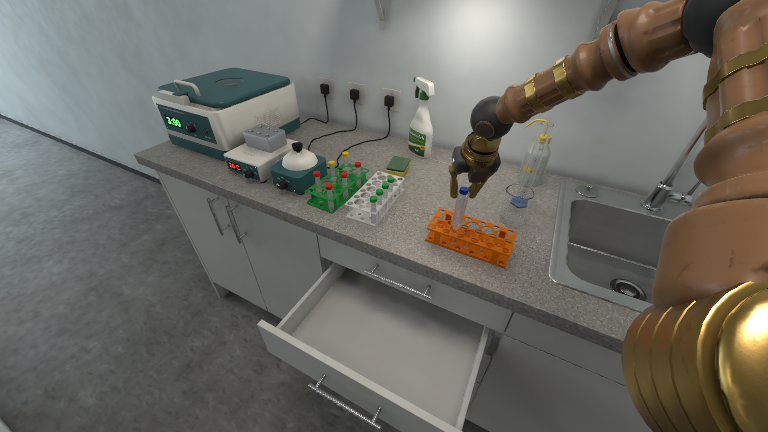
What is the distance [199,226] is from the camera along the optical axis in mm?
1341

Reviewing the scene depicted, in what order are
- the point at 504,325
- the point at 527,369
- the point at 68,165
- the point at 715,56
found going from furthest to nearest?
1. the point at 68,165
2. the point at 527,369
3. the point at 504,325
4. the point at 715,56

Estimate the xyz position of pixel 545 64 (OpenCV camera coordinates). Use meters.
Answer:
(0.485, -0.455, 0.934)

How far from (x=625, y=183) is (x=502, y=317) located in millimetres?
647

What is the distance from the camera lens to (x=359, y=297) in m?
1.03

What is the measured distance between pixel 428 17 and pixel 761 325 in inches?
44.00

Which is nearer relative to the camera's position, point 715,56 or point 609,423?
point 715,56

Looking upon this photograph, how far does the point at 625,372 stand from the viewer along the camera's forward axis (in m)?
0.20

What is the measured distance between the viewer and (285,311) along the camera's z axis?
55.58 inches

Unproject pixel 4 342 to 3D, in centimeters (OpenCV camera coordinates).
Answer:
(-186.4, 62.1, 152.8)

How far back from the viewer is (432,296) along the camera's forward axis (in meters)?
0.86

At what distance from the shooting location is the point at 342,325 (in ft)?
3.10

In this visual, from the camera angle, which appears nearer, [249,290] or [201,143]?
[201,143]

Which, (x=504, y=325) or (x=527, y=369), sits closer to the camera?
(x=504, y=325)

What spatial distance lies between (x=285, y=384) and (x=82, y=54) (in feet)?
8.40

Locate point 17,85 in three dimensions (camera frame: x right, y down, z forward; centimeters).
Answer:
(-348.8, -124.2, 296.1)

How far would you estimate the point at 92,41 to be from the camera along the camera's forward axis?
1.98 metres

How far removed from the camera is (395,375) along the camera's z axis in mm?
831

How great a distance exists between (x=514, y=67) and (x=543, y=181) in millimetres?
381

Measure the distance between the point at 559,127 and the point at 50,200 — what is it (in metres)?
3.51

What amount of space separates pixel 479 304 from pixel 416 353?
0.785 ft

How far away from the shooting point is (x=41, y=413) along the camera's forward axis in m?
1.29

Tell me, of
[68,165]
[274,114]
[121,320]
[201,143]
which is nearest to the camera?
[201,143]
